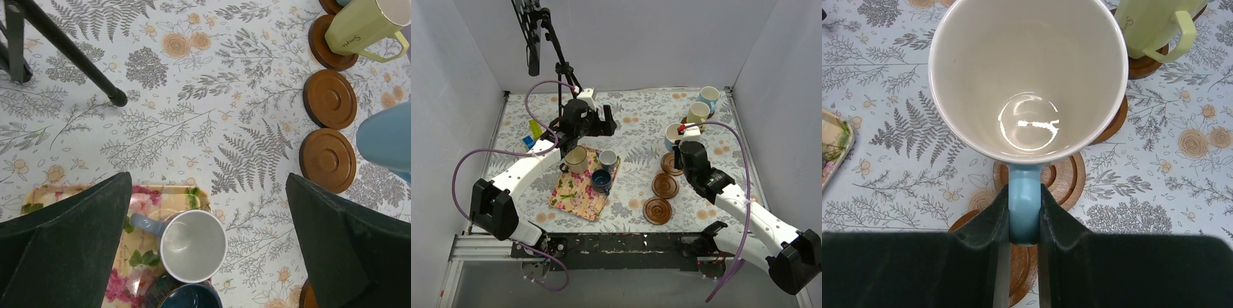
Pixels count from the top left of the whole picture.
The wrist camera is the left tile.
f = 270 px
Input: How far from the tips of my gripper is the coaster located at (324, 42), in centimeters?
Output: 44.1 cm
